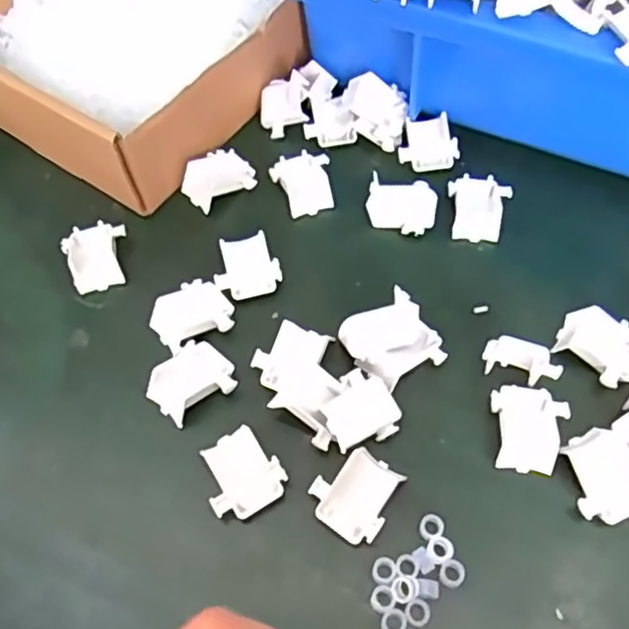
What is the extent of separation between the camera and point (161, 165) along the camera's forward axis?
318mm

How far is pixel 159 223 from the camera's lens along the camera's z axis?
0.33 metres

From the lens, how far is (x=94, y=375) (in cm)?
28.7

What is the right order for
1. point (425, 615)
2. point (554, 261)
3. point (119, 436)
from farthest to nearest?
point (554, 261), point (119, 436), point (425, 615)

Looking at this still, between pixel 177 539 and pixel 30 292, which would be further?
pixel 30 292

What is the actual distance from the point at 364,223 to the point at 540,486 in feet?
0.47

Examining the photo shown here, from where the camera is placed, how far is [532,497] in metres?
0.26

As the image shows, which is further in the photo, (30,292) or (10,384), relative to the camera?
(30,292)

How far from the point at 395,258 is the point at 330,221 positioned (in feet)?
0.12

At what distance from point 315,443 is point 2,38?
0.866 feet

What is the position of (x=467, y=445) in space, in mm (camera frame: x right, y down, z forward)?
(62, 53, 268)

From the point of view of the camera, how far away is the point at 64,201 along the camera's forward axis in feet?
1.11

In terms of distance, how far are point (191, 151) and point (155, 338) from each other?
0.327 ft

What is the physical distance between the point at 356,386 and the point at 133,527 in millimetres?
102

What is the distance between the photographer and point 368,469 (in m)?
0.25

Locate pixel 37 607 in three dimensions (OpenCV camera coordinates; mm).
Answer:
(-99, 105, 238)

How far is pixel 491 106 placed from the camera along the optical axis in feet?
1.08

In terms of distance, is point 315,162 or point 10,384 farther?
point 315,162

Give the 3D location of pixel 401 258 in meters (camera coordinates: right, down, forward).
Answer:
(0.041, -0.027, 0.314)

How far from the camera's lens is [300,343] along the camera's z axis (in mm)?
285

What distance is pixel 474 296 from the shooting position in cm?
30.1

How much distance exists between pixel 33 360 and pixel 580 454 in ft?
0.76

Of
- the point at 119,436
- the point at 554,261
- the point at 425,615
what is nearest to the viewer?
the point at 425,615
